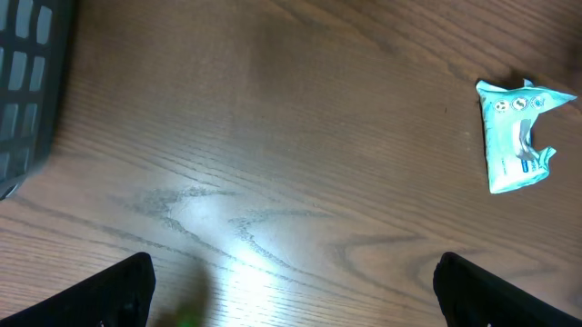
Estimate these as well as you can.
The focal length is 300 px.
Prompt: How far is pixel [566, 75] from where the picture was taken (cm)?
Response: Approximately 33.2 centimeters.

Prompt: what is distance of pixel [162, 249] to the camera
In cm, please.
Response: Approximately 31.1 centimeters.

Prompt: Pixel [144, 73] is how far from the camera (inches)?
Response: That's 11.0 inches.

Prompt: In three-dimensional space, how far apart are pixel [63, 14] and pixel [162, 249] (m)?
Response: About 0.233 meters, straight-line.

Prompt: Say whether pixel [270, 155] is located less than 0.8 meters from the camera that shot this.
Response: yes

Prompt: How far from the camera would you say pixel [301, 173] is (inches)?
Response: About 12.4 inches.

